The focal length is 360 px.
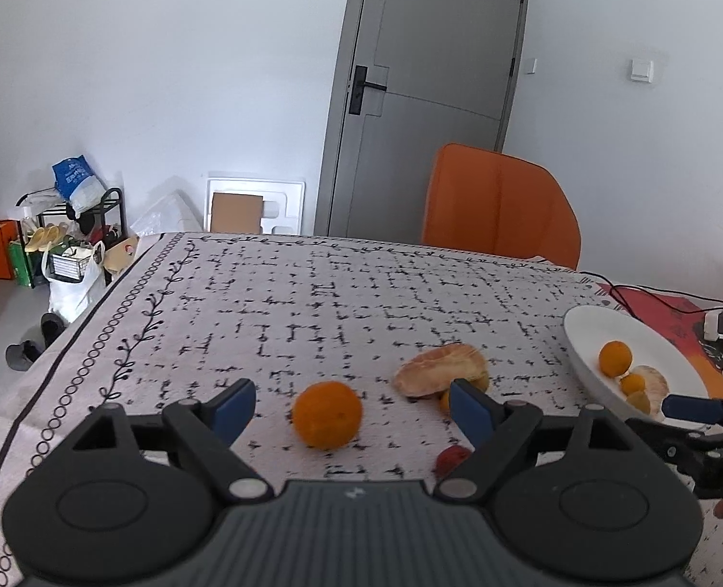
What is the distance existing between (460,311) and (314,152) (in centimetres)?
138.6

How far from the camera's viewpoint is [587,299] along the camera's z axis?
46.5cm

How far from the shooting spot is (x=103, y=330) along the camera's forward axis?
24.9 cm

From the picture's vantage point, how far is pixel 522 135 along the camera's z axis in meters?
1.465

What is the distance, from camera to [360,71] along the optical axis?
1.378 m

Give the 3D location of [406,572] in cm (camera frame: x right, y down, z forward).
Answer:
(0.7, 4.0, 3.9)

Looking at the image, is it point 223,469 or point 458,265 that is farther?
point 458,265

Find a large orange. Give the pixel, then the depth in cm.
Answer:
(327, 422), 18.9 cm

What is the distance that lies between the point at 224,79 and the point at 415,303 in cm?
149.9

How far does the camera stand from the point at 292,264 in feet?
1.346

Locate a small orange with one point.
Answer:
[445,401]

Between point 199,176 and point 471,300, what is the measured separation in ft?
5.014

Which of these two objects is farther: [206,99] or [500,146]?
[500,146]

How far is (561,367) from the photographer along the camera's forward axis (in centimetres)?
31.2

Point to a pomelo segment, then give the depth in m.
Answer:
(442, 370), 0.249 m

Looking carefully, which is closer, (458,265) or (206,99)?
(458,265)

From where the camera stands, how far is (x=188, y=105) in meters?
1.332

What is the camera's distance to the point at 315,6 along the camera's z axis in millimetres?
1196

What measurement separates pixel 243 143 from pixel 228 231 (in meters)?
0.415

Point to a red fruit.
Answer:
(452, 459)

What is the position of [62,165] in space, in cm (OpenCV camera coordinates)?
(-136.7, -60.0, 113.6)
